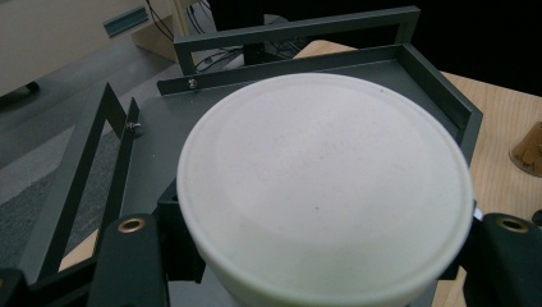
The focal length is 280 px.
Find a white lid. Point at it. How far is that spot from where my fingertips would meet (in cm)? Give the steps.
Where the fingertips would meet: at (294, 172), depth ≈ 11.4 cm
White lid: at (324, 186), depth ≈ 7.0 cm
Forward = object depth − fingertip depth = 7.0 − 11.4 = -4.4 cm
Right of the fingertips ≈ 0.4 cm
Down from the fingertips ≈ 0.1 cm
Total distance = √(forward² + right² + down²) = √((-4.4)² + 0.4² + 0.1²) = 4.4 cm
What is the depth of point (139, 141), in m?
0.254
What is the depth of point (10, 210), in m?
1.168
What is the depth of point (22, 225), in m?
1.112
